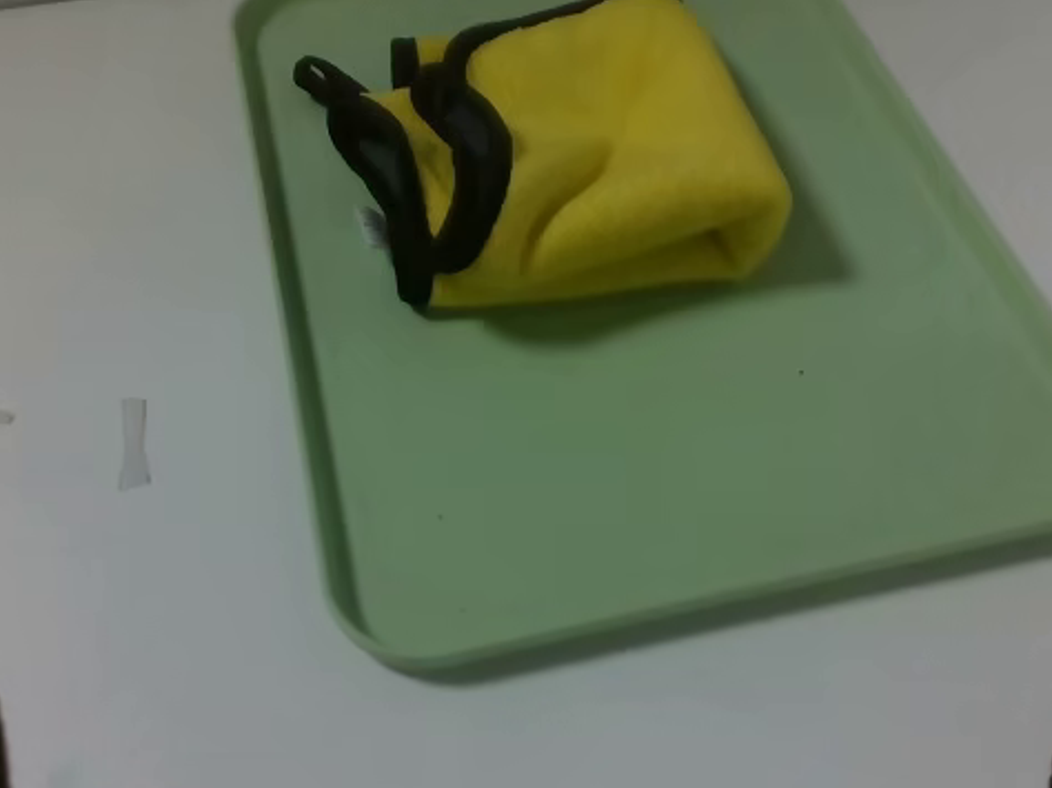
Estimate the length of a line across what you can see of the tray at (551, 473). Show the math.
Real size ≈ 26.6 cm
Opposite edges: (288, 341), (966, 191)
Apparent size = √((966 − 288)² + (341 − 191)²) = 694 px
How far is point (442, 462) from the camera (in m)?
0.463
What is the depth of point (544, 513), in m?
0.447
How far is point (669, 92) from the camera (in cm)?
51.3
